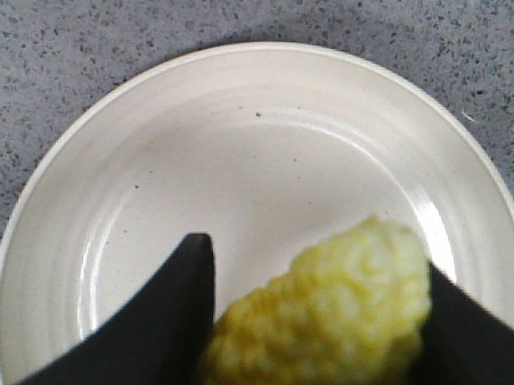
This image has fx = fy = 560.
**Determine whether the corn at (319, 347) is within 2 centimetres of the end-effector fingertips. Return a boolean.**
False

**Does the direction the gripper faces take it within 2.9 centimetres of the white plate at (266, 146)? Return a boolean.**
True

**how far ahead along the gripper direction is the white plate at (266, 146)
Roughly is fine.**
Something like 10 centimetres.

